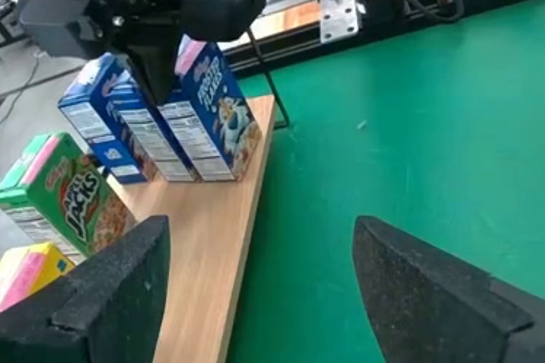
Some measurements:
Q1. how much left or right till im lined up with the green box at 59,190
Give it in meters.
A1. From here, 0.145 meters to the left.

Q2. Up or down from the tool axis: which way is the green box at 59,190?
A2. Go down.

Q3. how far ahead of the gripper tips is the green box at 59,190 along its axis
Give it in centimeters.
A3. 26.1 centimeters along the approach axis.

